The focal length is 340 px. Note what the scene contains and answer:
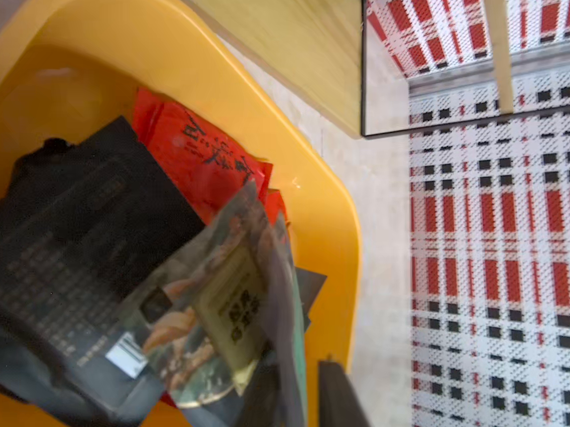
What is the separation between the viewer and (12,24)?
0.286 ft

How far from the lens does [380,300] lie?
49.3 cm

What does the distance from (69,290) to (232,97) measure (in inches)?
4.49

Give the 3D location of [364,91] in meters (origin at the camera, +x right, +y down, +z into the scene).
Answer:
(0.105, -0.151, 0.431)

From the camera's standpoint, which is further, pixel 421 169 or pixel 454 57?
pixel 421 169

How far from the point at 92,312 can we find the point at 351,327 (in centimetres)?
18.9

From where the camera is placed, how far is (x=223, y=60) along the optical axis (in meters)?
0.159

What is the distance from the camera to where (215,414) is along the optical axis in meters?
0.137

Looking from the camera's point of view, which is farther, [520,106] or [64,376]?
[520,106]

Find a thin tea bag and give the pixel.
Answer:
(292,309)

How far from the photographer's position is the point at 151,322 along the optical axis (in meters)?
0.128

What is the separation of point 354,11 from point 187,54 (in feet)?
1.118

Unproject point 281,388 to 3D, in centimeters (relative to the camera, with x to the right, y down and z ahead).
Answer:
(-0.1, 4.2, 9.0)

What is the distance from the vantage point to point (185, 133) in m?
0.178

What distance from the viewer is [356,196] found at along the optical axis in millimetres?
434

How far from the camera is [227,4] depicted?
229mm

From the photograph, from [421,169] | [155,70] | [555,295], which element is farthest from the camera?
[421,169]

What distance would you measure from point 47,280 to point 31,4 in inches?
3.06
